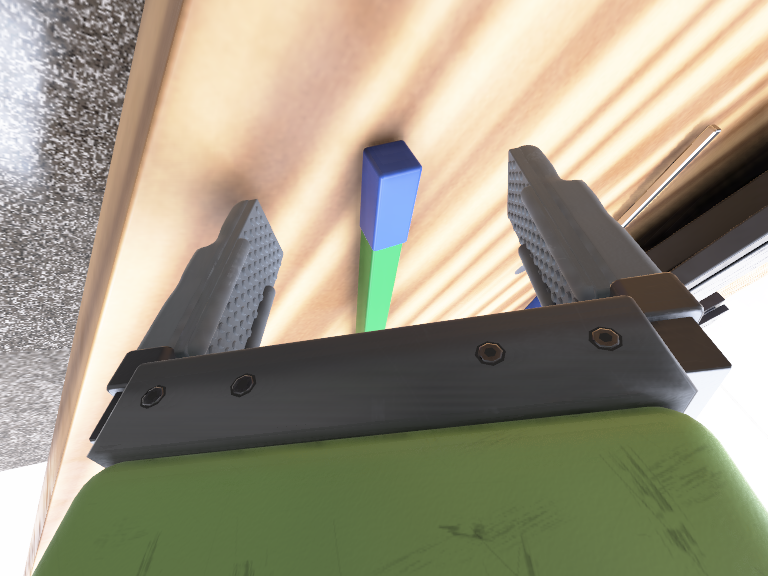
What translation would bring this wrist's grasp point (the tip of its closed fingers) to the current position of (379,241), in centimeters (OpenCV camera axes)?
(-0.2, 0.9, 3.7)

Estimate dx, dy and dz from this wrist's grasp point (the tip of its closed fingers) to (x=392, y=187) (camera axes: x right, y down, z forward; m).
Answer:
(0.003, -0.010, 0.009)

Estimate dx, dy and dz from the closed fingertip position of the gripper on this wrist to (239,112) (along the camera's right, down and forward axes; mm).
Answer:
(-49, -27, -23)

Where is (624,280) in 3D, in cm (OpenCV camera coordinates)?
(4.9, -0.2, 7.8)

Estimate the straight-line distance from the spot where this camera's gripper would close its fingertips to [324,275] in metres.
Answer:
0.088

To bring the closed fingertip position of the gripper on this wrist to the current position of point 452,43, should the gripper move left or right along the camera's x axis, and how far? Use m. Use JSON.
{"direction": "right", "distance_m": 0.025}

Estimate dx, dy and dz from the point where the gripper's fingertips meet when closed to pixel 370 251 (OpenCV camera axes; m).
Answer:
(-0.007, 0.013, 0.049)

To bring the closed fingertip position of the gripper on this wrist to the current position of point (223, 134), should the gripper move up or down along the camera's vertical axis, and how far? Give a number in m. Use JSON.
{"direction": "up", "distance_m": 0.021}

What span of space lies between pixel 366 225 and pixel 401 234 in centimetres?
1.8

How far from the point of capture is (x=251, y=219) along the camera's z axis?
138 mm

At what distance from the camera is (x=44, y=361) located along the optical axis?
129.8 centimetres

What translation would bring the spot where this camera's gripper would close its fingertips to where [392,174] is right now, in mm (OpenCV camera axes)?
(3, -14, 3)

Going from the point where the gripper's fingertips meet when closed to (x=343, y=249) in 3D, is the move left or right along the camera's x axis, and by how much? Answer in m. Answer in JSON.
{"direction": "left", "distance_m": 0.023}

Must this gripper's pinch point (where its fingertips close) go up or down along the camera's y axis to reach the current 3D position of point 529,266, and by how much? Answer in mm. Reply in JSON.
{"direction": "down", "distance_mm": 25}

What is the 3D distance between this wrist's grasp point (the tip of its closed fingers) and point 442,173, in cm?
6.2

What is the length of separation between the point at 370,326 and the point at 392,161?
140 mm

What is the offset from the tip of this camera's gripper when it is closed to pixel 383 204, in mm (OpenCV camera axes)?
(0, -4, 15)

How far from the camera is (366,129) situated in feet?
0.506

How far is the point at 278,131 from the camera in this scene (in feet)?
0.455

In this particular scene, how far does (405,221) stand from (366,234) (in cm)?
2.3
